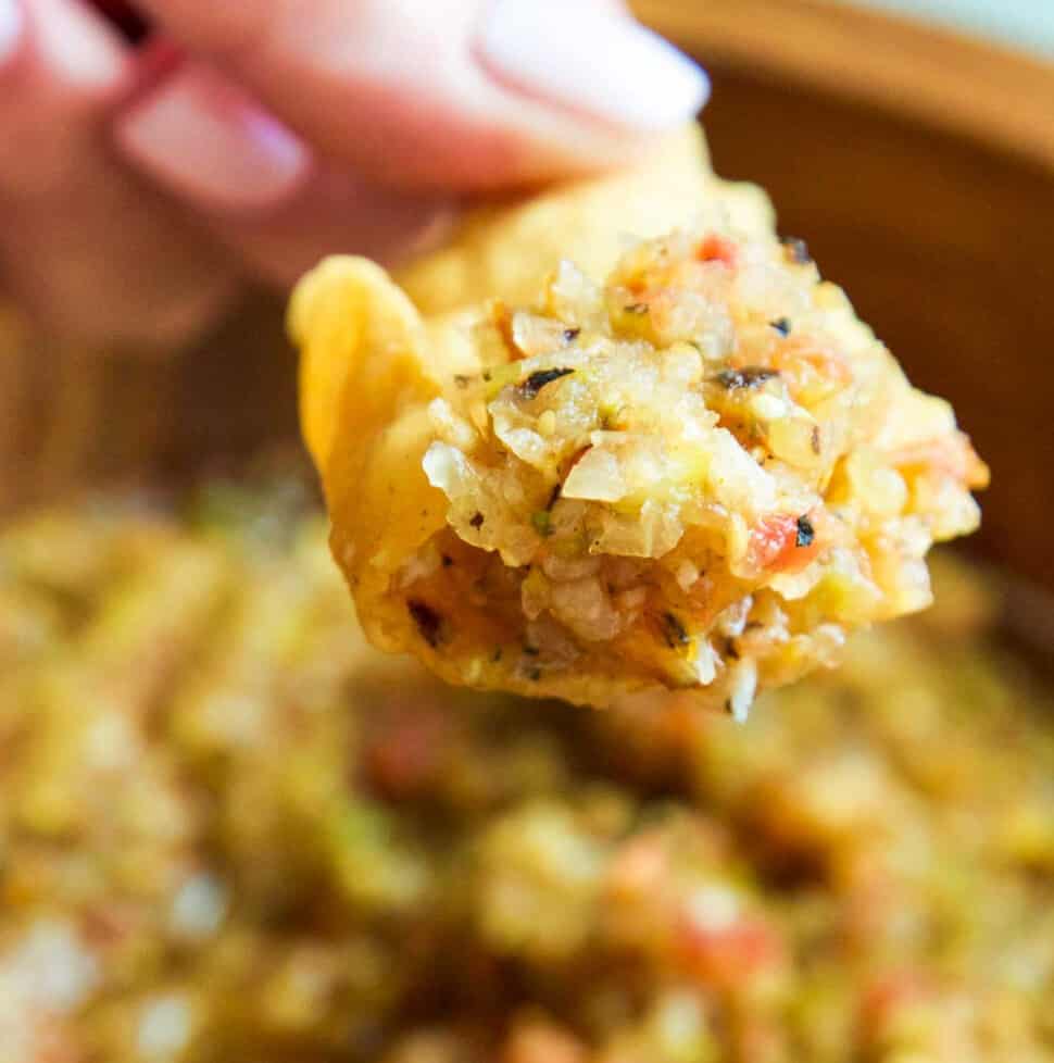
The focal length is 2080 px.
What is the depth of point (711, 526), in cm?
13.9
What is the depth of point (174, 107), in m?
0.201
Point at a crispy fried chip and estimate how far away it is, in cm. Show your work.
Position in the image: (622, 449)
Opposite edges: (306, 395), (975, 503)
Span in pixels = sqrt((975 - 306)^2 + (503 - 395)^2) = 678 px
Physical span ≈ 4.8 cm
Depth = focal length * physical span / span in pixels = 2080 * 4.8 / 678 = 14.7 cm
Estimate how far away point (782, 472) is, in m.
0.144
